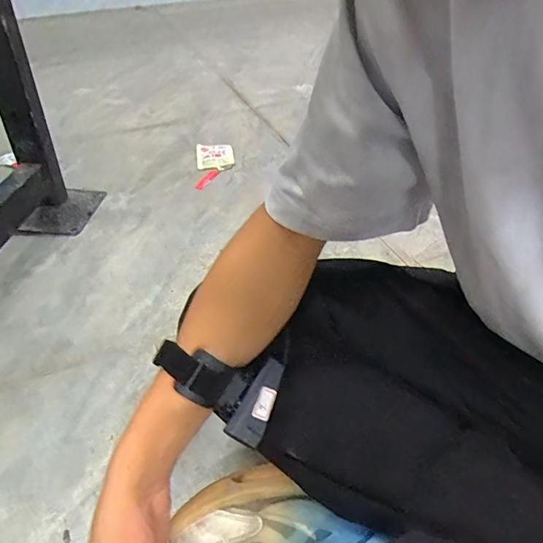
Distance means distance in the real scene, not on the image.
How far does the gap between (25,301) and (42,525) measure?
36.5 cm

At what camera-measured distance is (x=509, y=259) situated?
26.3 centimetres

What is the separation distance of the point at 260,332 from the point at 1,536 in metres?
0.362

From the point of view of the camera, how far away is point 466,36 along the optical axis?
20.6 cm

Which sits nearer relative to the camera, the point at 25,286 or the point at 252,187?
the point at 25,286

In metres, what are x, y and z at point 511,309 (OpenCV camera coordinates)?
(0.158, 0.025, 0.283)

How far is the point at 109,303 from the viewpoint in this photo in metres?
0.692

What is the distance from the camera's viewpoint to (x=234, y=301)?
0.331 m

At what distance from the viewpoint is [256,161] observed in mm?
1041

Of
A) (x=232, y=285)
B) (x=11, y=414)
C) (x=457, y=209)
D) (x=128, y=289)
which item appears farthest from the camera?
(x=128, y=289)

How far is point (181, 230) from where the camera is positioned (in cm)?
84.0

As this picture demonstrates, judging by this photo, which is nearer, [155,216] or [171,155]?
[155,216]

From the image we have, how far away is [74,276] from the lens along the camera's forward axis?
0.740m

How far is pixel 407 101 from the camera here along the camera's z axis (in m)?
0.243

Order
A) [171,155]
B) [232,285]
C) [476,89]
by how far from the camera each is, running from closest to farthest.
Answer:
[476,89], [232,285], [171,155]

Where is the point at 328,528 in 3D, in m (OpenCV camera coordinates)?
(0.048, 0.217, 0.363)

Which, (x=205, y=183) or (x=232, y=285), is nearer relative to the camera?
(x=232, y=285)

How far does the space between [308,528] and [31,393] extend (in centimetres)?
40.4

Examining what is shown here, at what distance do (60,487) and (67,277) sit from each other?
1.198 ft

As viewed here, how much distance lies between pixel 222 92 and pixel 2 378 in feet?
3.788

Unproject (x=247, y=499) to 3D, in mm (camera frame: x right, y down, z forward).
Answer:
(-21, 191, 361)

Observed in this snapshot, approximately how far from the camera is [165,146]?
3.637 ft

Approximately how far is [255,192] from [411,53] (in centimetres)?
74.0
